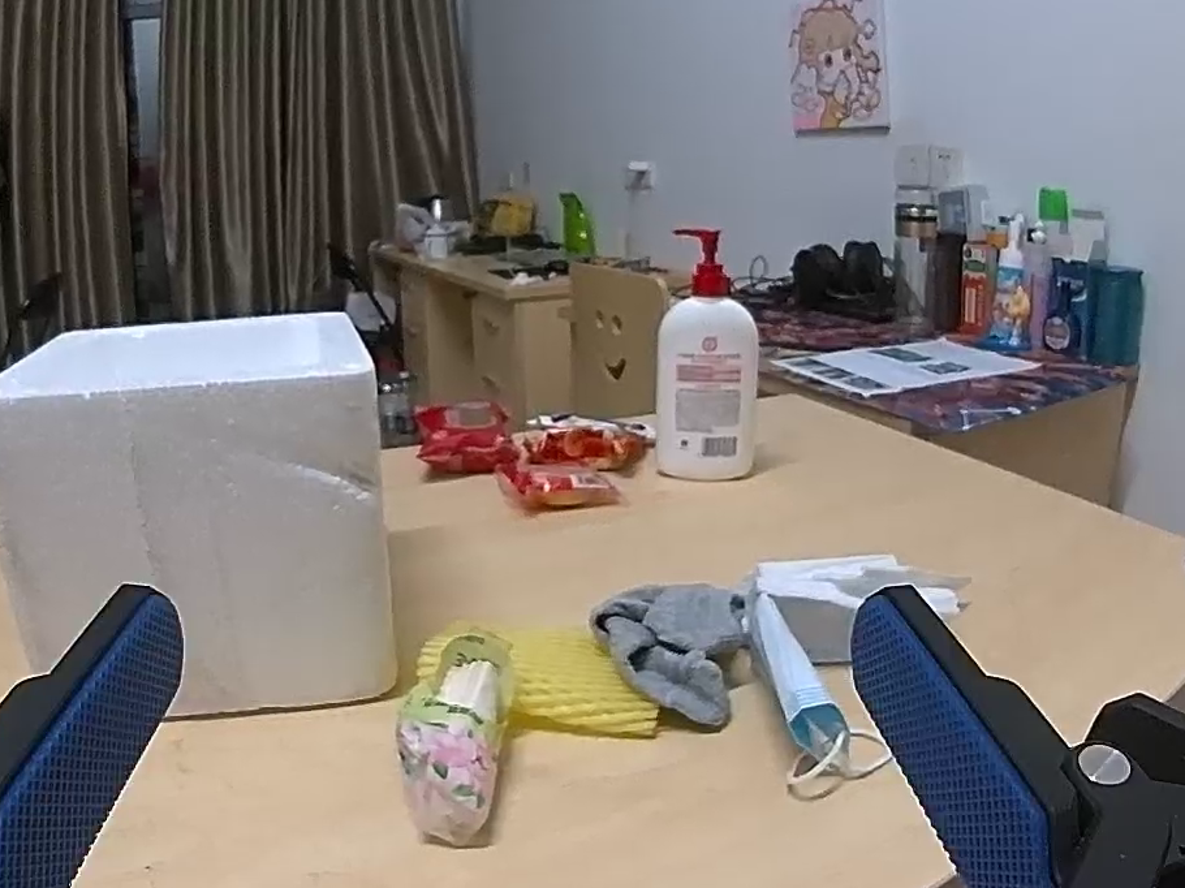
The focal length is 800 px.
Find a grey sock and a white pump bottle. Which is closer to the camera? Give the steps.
Grey sock: at (671, 643), depth ≈ 34.1 cm
White pump bottle: at (703, 363), depth ≈ 60.1 cm
Compare the depths: 34.1 < 60.1
Closer: grey sock
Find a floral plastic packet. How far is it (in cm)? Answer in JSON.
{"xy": [453, 735], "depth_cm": 27.1}
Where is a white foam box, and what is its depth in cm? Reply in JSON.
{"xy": [190, 481], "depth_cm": 30.2}
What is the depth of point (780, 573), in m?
0.377
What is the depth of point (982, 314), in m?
1.156
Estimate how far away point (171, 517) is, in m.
0.303
